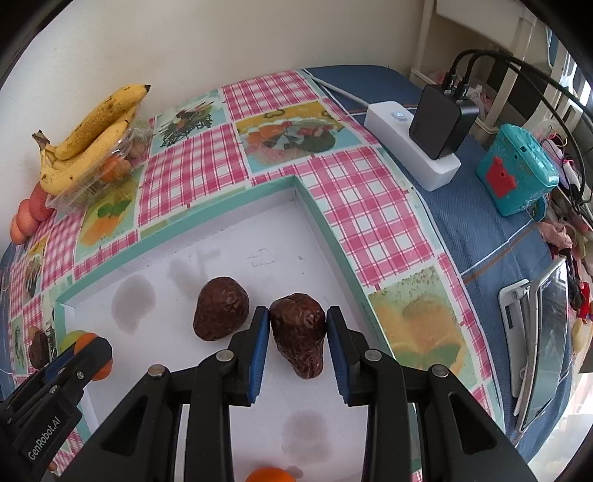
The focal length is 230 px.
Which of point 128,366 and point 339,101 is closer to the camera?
point 128,366

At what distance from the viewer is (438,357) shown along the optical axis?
0.13 m

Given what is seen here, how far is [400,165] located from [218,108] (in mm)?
252

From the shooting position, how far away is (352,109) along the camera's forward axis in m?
0.24

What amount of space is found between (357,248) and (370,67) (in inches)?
15.21

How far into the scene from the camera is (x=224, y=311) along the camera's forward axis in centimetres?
12.7

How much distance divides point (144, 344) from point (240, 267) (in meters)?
0.11

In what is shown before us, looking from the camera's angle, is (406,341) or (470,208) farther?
(470,208)

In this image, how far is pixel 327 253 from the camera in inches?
6.24

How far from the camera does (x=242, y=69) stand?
0.27 metres

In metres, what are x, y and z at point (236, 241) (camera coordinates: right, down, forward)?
(-0.046, -0.010, 0.173)

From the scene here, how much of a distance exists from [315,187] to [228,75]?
0.933ft

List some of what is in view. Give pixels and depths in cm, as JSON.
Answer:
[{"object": "power strip", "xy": [411, 148], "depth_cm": 17.8}, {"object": "tray floor", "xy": [237, 255], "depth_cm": 16.9}]

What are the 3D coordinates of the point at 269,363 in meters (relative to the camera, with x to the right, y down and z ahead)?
(-0.017, 0.073, 0.140)

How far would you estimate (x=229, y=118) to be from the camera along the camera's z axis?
0.816ft

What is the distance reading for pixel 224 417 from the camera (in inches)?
1.93

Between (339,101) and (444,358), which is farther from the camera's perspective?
(339,101)

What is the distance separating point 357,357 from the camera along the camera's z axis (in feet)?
0.25
